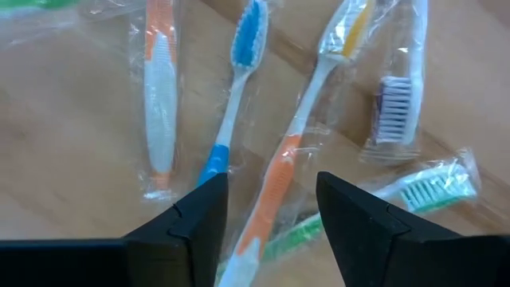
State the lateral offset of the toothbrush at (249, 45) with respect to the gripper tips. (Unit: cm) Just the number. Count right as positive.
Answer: -1.3
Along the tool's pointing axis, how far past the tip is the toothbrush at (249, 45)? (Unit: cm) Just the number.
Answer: 2.1
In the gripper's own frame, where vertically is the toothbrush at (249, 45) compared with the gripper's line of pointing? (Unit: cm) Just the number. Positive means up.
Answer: 5.5
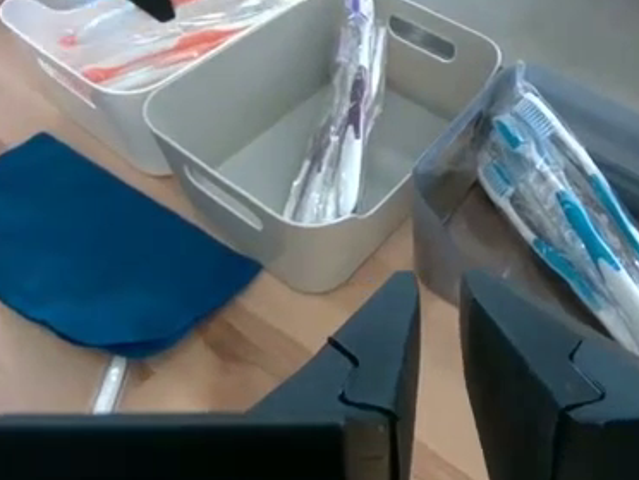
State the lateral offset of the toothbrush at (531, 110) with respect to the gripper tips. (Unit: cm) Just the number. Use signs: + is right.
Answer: 7.2
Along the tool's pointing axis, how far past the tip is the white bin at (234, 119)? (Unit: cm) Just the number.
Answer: 27.3
